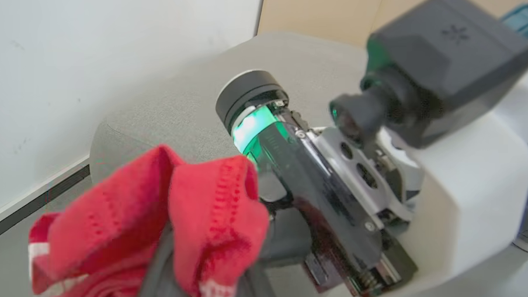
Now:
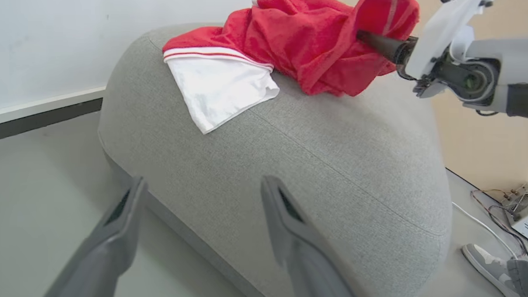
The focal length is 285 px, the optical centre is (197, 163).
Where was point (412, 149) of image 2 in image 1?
hidden
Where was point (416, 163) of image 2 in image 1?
hidden
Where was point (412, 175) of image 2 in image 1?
hidden
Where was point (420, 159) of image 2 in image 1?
hidden
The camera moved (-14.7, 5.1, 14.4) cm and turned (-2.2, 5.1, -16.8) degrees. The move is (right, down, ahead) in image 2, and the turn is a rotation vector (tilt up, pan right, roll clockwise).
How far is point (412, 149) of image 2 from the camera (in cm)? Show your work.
Same point in image 1: hidden, so can't triangulate
Depth by eye ~ 39.7 cm
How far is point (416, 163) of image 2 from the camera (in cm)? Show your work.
Same point in image 1: hidden, so can't triangulate
Depth by eye ~ 38.0 cm
